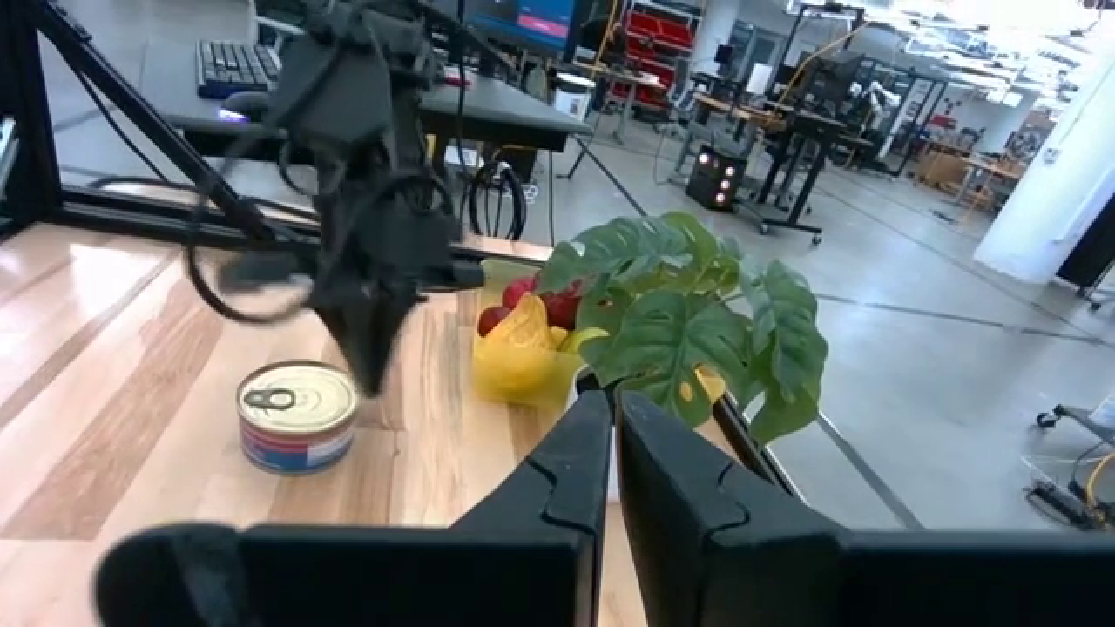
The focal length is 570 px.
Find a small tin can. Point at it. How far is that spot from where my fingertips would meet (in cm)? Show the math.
Where the fingertips would meet: pixel (613, 411), depth ≈ 10.9 cm
Small tin can: pixel (298, 418), depth ≈ 40.0 cm
Ahead = object depth - fingertip depth = 40.0 - 10.9 = 29.1 cm
Right of the fingertips ≈ -19.4 cm
Down from the fingertips ≈ 5.5 cm
Total distance = sqrt(ahead^2 + right^2 + down^2) = sqrt(29.1^2 + (-19.4)^2 + 5.5^2) = 35.4 cm
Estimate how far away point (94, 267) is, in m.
0.563
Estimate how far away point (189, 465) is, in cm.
38.9
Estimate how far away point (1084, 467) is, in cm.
250.4
